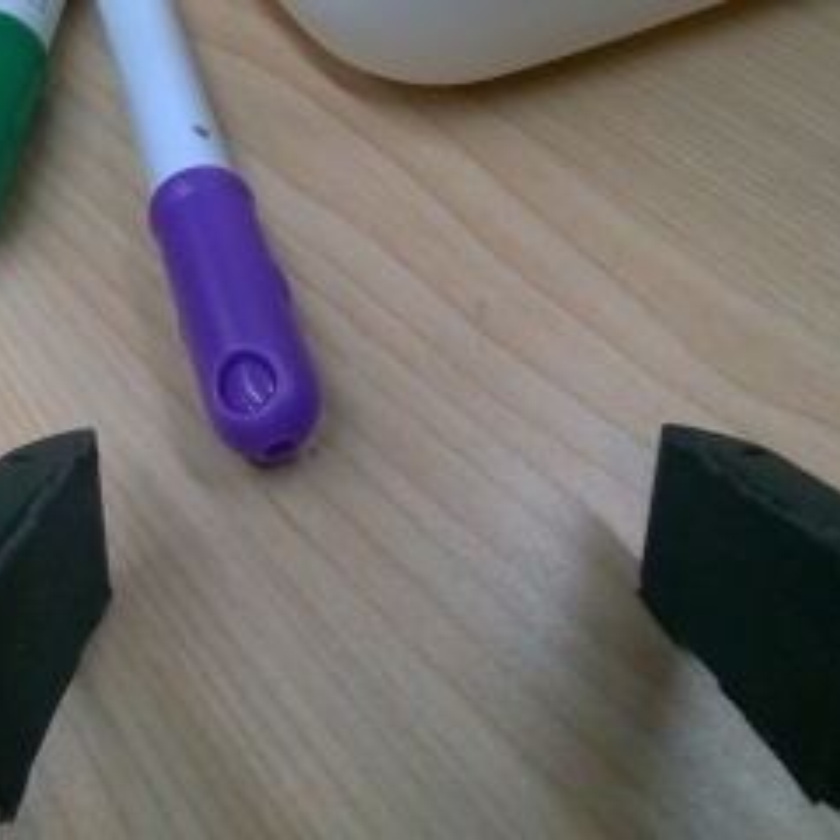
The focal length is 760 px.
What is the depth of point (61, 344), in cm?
12.3
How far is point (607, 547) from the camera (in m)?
0.106
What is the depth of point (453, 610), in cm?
10.2
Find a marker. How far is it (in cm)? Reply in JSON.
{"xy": [229, 316], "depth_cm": 10.8}
